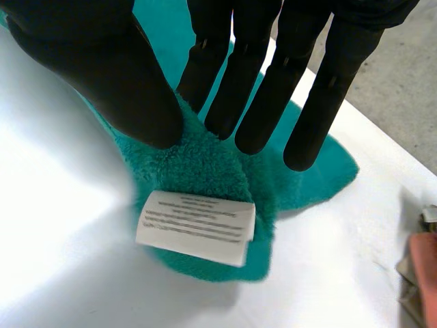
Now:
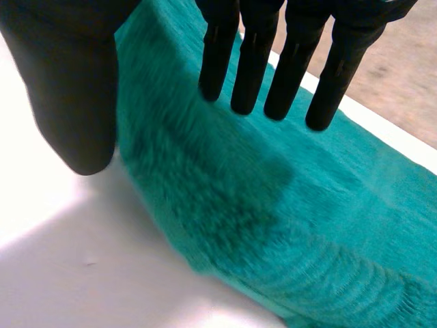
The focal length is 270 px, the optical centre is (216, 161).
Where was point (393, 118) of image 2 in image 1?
[370, 114]
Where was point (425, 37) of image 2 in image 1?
[408, 37]
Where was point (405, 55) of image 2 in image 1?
[388, 53]
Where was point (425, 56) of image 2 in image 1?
[406, 55]
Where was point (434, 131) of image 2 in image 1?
[406, 131]
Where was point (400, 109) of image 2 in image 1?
[377, 106]
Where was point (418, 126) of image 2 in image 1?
[392, 124]
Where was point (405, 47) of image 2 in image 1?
[389, 44]
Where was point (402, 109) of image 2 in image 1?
[379, 106]
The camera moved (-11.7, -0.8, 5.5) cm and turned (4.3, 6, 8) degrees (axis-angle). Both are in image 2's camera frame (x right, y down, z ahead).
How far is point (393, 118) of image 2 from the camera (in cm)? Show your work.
In image 1: (370, 114)
Lens distortion: small
Without the rotation = (370, 114) rotated by (-4.3, -6, -8) degrees = (327, 119)
Shift in x = 327 − 393 = -66 px
Pixels from centre = 327 − 216 = 111 px
Depth = (focal length × move right − pixels from centre × move ahead) ÷ shift = (270 × (-11.7) − 111 × 5.5) ÷ (-66) = (-3159 − 610.5) ÷ (-66) = -3769.5 ÷ (-66) = 57.1 cm
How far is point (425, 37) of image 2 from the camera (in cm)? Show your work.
In image 1: (408, 37)
Lens distortion: small
Without the rotation = (408, 37) rotated by (-4.3, -6, -8) degrees = (347, 46)
Shift in x = 347 − 425 = -78 px
Pixels from centre = 347 − 216 = 131 px
Depth = (focal length × move right − pixels from centre × move ahead) ÷ shift = (270 × (-11.7) − 131 × 5.5) ÷ (-78) = (-3159 − 720.5) ÷ (-78) = -3879.5 ÷ (-78) = 49.7 cm
